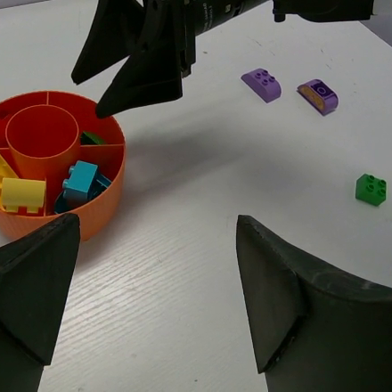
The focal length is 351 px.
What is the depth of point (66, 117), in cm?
32.6
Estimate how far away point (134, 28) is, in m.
0.328
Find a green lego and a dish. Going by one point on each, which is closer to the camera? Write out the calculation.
Green lego: pixel (372, 189), depth: about 46.0 cm
Dish: pixel (96, 214), depth: about 33.7 cm
Comparison: 33.7 < 46.0
Closer to the camera: dish
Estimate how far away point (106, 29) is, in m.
0.315
